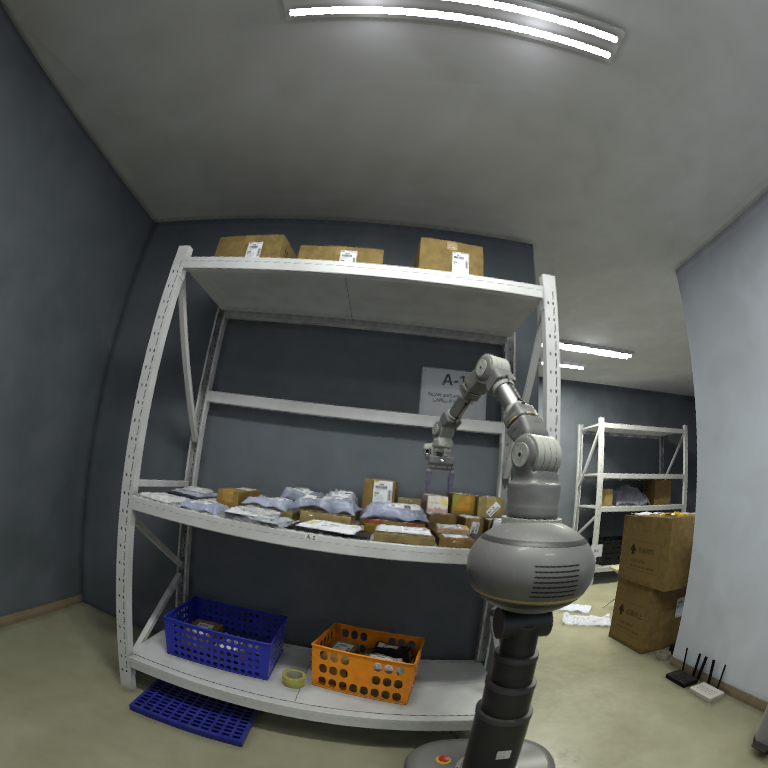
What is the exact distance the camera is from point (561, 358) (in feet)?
13.997

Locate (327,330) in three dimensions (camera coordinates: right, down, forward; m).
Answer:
(-0.315, -0.298, 2.131)

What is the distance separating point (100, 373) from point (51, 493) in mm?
825

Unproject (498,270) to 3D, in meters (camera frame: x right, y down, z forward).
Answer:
(0.702, -0.696, 2.237)

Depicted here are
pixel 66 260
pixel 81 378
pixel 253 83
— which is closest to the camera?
pixel 253 83

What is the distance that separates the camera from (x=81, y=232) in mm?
1624

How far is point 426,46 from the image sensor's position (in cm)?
108.8

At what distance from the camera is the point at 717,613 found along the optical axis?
1319 millimetres

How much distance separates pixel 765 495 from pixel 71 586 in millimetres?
3978

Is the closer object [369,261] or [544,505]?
[544,505]

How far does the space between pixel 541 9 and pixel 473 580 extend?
1798 mm

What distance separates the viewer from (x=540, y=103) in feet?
4.140

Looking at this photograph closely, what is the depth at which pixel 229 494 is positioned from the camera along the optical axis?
152.7 cm

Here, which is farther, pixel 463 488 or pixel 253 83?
pixel 463 488

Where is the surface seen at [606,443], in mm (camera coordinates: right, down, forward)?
(3149, 842, 4824)

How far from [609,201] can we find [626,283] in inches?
39.01

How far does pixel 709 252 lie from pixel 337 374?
2.499m

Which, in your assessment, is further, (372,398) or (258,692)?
(372,398)

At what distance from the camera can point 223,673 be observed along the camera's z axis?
1.229m

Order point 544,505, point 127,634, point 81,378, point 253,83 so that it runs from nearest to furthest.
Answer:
point 544,505, point 127,634, point 253,83, point 81,378

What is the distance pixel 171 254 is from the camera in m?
2.265

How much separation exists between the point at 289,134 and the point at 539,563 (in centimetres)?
201.8

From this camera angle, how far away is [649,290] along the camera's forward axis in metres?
2.506
